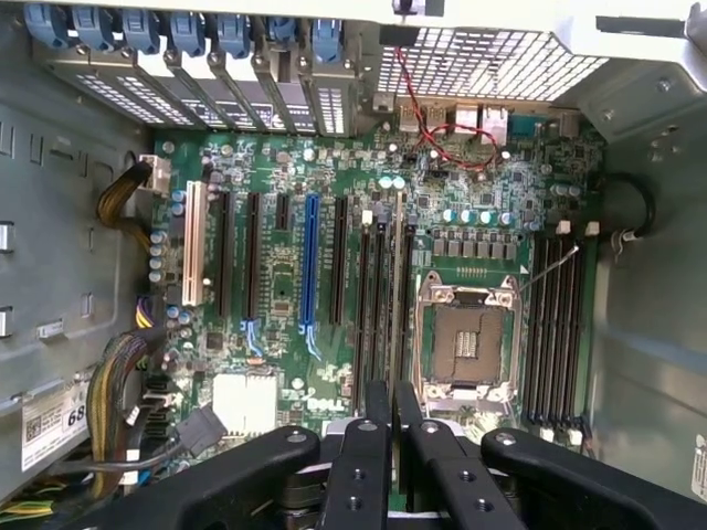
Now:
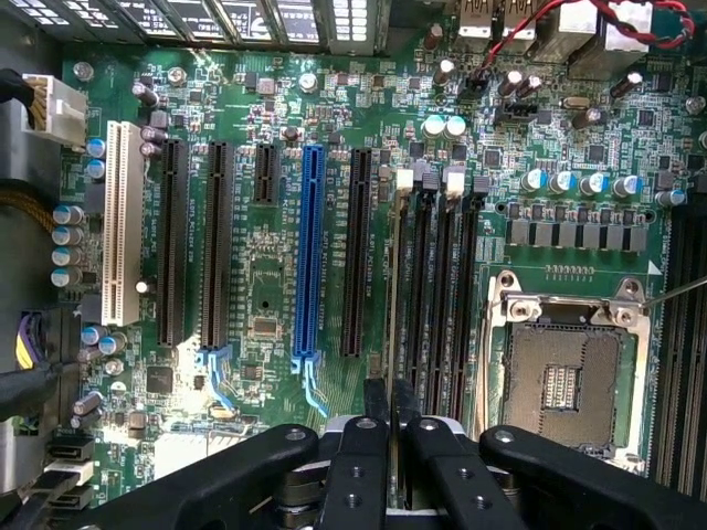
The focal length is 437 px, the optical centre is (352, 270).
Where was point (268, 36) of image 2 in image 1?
[284, 126]
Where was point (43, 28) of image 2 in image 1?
[147, 123]
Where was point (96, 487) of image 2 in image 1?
[174, 410]
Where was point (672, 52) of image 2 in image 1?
[532, 137]
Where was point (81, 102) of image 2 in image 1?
[168, 167]
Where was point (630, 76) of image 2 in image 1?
[502, 153]
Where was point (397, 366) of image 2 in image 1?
[364, 331]
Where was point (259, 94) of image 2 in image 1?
[278, 161]
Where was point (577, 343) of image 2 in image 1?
[476, 316]
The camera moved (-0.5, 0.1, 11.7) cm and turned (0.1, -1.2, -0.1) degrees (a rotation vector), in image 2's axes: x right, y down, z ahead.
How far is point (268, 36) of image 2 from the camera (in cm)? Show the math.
In image 1: (284, 126)
Lens distortion: small
Corrected for the turn = (284, 126) rotated by (-0.1, 1.2, 0.1) degrees = (294, 127)
Shift in y = 127 - 36 = 91 px
Pixels from centre = 127 - 270 = -143 px
Depth = (focal length * move down - pixels from centre * move ahead) / shift = (437 * 0.1 - (-143) * 11.7) / 91 = (43.7 - (-1673.1)) / 91 = 1716.8 / 91 = 18.9 cm
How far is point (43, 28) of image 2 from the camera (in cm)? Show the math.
In image 1: (147, 123)
Lens distortion: small
Corrected for the turn = (147, 123) rotated by (-0.1, 1.2, 0.1) degrees = (158, 125)
Shift in x = 158 - 43 = 115 px
Pixels from centre = 158 - 352 = -194 px
Depth = (focal length * move right - pixels from centre * move ahead) / shift = (437 * (-0.5) - (-194) * 11.7) / 115 = (-218.5 - (-2269.8)) / 115 = 2051.3 / 115 = 17.8 cm
